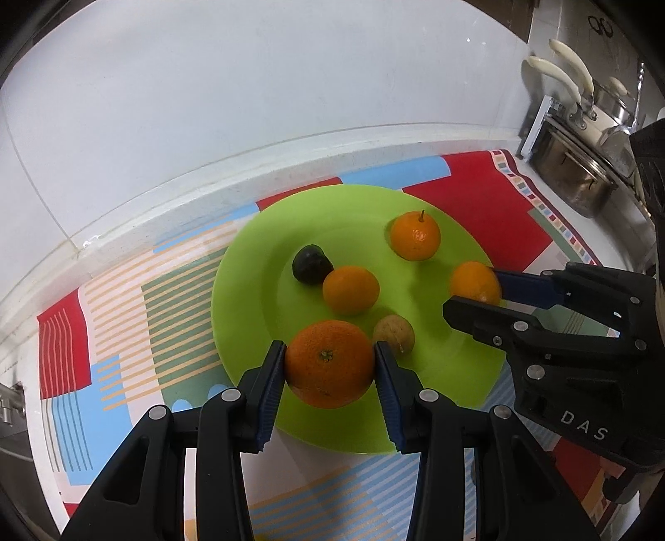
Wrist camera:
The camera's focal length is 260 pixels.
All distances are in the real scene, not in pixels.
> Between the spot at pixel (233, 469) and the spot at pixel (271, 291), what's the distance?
13.6 cm
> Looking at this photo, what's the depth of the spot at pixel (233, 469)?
4.7 cm
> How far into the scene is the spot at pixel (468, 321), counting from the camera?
11.2 cm
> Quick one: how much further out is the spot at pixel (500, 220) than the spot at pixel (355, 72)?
7.6 cm
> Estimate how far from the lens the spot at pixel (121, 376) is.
13.7 cm
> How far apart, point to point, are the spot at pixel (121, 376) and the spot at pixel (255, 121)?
23.0 cm
